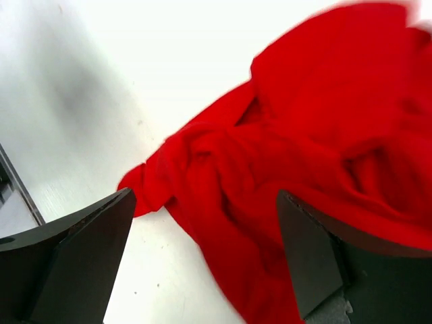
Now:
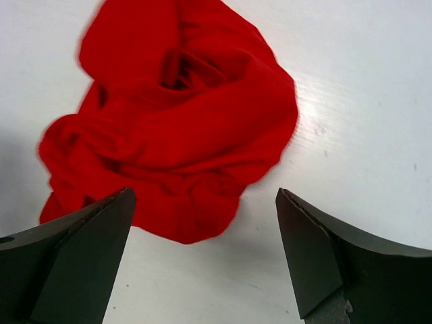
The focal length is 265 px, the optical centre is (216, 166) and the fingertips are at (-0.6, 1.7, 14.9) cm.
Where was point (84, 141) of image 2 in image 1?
[215, 165]
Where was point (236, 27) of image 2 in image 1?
out of view
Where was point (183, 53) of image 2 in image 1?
[386, 147]
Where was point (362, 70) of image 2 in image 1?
out of view
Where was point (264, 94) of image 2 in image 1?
out of view
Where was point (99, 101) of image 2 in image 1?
[244, 112]
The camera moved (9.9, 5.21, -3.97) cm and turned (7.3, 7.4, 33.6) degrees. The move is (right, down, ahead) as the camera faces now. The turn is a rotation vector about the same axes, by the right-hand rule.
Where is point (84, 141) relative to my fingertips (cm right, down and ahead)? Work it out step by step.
Same point in image 1: (215, 165)
Lens distortion: small
Without the rotation = (215, 165) rotated by (-7.3, -7.4, -33.6) degrees = (192, 208)
Parallax in x = 192 - 84 = 108 px
Pixels from centre = 192 - 216 = -24 px
Depth = (focal length × move right - pixels from centre × move ahead) / parallax = (265 × 9.9 - (-24) × (-3.97)) / 108 = (2623.5 - 95.28) / 108 = 2528.22 / 108 = 23.4 cm
Right of the camera = (x - centre x) × depth / focal length = (84 - 216) × 23.4 / 265 = -11.7 cm
Down from the camera = (y - centre y) × depth / focal length = (141 - 166) × 23.4 / 265 = -2.2 cm
Offset = (right, down, depth) - fingertips = (-11.7, -2.2, 23.4) - (-0.6, 1.7, 14.9) = (-11.1, -3.9, 8.5) cm
If I closed now, would that point be between the fingertips? no
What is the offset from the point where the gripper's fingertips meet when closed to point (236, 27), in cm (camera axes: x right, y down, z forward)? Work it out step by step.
Same point in image 1: out of view, so can't triangulate
Depth by eye ≈ 24.6 cm
Right of the camera = (x - centre x) × depth / focal length = (236 - 216) × 24.6 / 265 = 1.9 cm
Down from the camera = (y - centre y) × depth / focal length = (27 - 166) × 24.6 / 265 = -12.9 cm
Offset = (right, down, depth) - fingertips = (1.9, -12.9, 24.6) - (-0.6, 1.7, 14.9) = (2.5, -14.6, 9.7) cm
If I closed now, would that point be between the fingertips? no
